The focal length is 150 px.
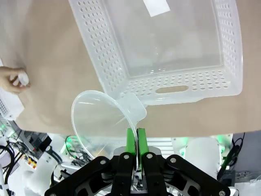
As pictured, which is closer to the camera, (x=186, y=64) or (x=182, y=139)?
(x=186, y=64)

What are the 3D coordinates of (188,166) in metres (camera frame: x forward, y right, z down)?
(0.091, 0.040, 0.046)

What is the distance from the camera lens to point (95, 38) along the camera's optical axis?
22.1 cm

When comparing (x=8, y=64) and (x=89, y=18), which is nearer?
(x=89, y=18)

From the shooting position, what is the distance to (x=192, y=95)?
9.07 inches

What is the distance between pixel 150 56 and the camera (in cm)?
26.6

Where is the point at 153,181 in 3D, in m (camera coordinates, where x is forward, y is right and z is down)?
(0.077, 0.013, 0.047)

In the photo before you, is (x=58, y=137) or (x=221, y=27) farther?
(x=58, y=137)

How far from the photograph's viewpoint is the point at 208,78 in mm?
233

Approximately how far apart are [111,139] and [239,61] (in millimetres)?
201

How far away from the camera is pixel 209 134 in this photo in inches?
12.42

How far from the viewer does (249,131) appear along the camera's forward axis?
272mm

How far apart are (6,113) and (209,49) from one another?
0.906m

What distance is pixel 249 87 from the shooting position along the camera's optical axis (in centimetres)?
22.4

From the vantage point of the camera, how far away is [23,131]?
142.8 cm

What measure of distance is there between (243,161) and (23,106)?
7.516 feet

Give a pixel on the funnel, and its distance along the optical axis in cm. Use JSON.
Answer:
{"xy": [101, 118], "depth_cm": 18.3}

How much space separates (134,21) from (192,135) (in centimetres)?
28.6
